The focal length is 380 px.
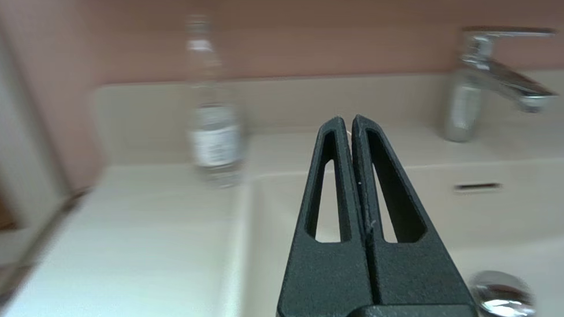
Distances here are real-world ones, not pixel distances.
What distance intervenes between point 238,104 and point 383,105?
0.721 feet

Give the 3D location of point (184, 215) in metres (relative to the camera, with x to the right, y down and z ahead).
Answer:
(-0.128, 0.075, 0.513)

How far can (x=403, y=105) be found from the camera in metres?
0.560

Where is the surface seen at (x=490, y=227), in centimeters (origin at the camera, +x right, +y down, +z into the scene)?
(29.2, 9.7, 50.0)

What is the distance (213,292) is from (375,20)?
40.3 centimetres

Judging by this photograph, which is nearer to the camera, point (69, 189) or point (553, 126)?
point (553, 126)

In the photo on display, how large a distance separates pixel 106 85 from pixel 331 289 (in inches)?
21.82

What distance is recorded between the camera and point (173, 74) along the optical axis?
0.547 meters

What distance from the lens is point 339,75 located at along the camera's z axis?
1.801 feet

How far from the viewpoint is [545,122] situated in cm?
55.5

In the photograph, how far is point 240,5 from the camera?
0.500m

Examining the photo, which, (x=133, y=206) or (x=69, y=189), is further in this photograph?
(x=69, y=189)

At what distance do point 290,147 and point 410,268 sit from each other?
469 mm

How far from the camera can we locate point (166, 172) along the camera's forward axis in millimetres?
595

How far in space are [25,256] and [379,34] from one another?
0.546 meters

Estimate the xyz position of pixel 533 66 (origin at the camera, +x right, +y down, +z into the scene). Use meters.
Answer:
(0.384, -0.140, 0.532)

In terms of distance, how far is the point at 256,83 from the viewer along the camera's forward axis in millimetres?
549

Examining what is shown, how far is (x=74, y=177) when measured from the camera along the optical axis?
652 millimetres

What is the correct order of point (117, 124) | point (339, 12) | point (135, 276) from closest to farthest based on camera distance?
1. point (135, 276)
2. point (339, 12)
3. point (117, 124)

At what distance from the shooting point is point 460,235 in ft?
1.660

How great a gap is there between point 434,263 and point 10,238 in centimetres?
77.9

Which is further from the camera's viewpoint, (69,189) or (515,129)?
(69,189)

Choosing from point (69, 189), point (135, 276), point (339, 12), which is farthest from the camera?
point (69, 189)
